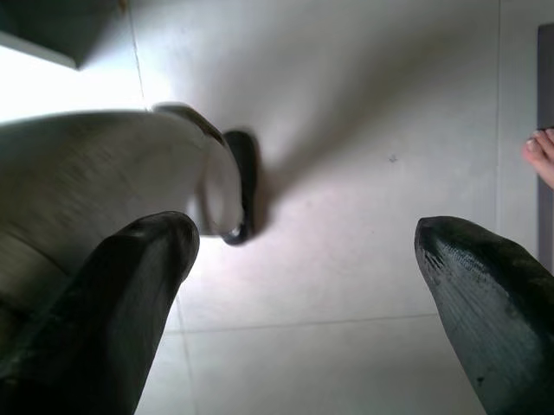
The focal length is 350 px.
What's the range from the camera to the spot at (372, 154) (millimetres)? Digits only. 569
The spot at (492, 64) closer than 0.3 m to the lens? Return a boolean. False
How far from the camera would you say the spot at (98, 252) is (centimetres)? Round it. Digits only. 7
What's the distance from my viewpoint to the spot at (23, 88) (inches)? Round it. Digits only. 22
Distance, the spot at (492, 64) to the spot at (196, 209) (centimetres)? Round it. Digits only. 52
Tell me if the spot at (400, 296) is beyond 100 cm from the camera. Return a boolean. False
